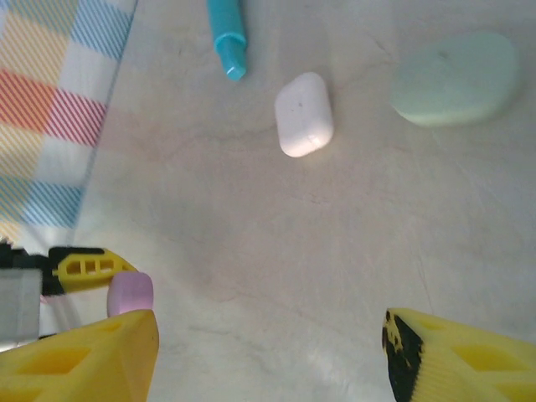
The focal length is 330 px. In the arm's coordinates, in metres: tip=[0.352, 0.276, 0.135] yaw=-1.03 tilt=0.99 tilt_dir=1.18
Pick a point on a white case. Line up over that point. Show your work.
White case: pixel (304, 115)
Where the gripper would land: (418, 309)
Gap right in the picture: about -0.052 m
Gap up in the picture: about 0.131 m
Picture right, in the arm's axes = (cos(yaw), sin(yaw)) = (cos(-1.03), sin(-1.03)) = (0.515, -0.857)
Picture up, in the arm's axes = (-sin(yaw), cos(yaw)) = (0.857, 0.515)
Move = gap right * picture right + gap up * picture up = -0.052 * (0.515, -0.857) + 0.131 * (0.857, 0.515) = (0.085, 0.112) m
Target = tip + move = (0.352, 0.276) + (0.085, 0.112) = (0.437, 0.388) m
Distance to move = sqrt(0.085^2 + 0.112^2) = 0.141 m
Lined up before moving (within 0.02 m)? 0.141 >= 0.02, so no
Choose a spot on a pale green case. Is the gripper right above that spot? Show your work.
Pale green case: pixel (455, 79)
Where the gripper would land: (418, 309)
Gap right in the picture: about 0.042 m
Gap up in the picture: about 0.109 m
Picture right, in the arm's axes = (cos(yaw), sin(yaw)) = (cos(-1.03), sin(-1.03)) = (0.515, -0.857)
Picture up, in the arm's axes = (-sin(yaw), cos(yaw)) = (0.857, 0.515)
Move = gap right * picture right + gap up * picture up = 0.042 * (0.515, -0.857) + 0.109 * (0.857, 0.515) = (0.115, 0.020) m
Target = tip + move = (0.352, 0.276) + (0.115, 0.020) = (0.467, 0.296) m
Distance to move = sqrt(0.115^2 + 0.020^2) = 0.117 m
Lined up (within 0.02 m)? 0.117 >= 0.02, so no
